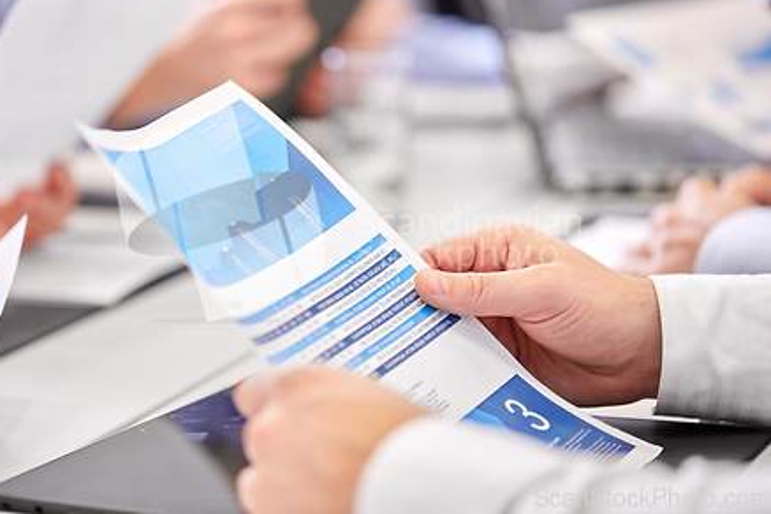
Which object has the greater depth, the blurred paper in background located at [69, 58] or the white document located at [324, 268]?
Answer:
Measured from the camera, the farther of the blurred paper in background located at [69, 58] and the white document located at [324, 268] is the blurred paper in background.
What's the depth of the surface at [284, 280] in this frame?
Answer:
Relative to the camera, the surface at [284, 280] sits at a depth of 53.9 cm.
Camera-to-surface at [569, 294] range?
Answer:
The surface at [569, 294] has a depth from the camera of 58.1 cm.
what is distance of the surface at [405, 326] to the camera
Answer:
From the viewpoint of this photo, the surface at [405, 326] is 55.9 cm away.
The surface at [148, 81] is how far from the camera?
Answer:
Seen from the camera, the surface at [148, 81] lies at a depth of 113.0 cm.
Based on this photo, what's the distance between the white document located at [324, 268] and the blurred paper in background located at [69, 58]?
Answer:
A string stretched from the white document located at [324, 268] to the blurred paper in background located at [69, 58] would measure 36.2 cm.
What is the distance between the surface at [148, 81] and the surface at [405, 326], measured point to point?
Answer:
The distance separating the surface at [148, 81] and the surface at [405, 326] is roughly 62.6 cm.
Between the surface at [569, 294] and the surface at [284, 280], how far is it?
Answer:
The distance separating the surface at [284, 280] and the surface at [569, 294] is roughly 13.5 cm.
